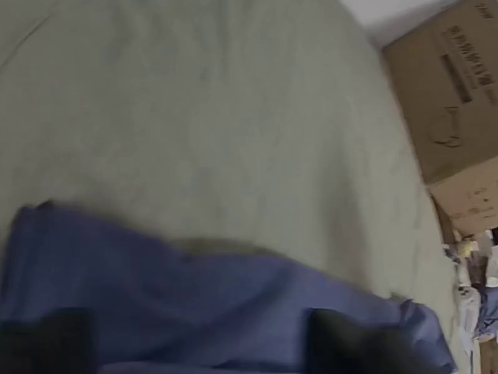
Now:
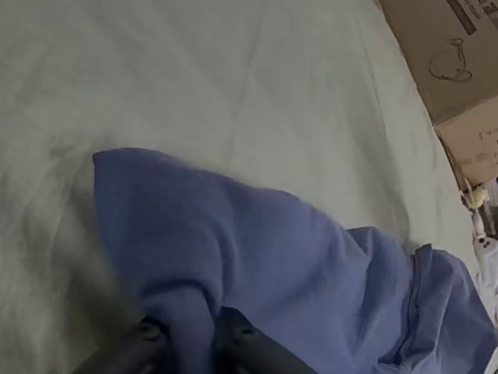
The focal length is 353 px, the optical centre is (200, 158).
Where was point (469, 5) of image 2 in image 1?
[467, 75]
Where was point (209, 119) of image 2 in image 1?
[243, 218]
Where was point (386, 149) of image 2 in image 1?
[366, 219]
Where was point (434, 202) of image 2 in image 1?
[409, 257]
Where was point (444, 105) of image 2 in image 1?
[437, 167]
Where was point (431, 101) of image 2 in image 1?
[426, 162]
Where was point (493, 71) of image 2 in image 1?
[481, 139]
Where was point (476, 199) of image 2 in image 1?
[464, 250]
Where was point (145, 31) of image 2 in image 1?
[209, 164]
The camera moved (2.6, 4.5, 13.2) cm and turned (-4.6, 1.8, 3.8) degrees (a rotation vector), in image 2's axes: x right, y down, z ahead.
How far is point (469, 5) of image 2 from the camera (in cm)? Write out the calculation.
In image 1: (467, 75)
Lens distortion: too large to triangulate
Depth ~ 72.3 cm
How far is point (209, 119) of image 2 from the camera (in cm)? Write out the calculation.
In image 1: (243, 218)
Lens distortion: small
With the camera's turn undone = (243, 218) rotated by (4.6, -1.8, -3.8) degrees = (234, 186)
Shift in y = 186 - 119 = 67 px
Pixels from centre = 186 - 158 = 28 px
Depth = (focal length * move down - pixels from centre * move ahead) / shift = (353 * 4.5 - 28 * 13.2) / 67 = (1588.5 - 369.6) / 67 = 1218.9 / 67 = 18.2 cm
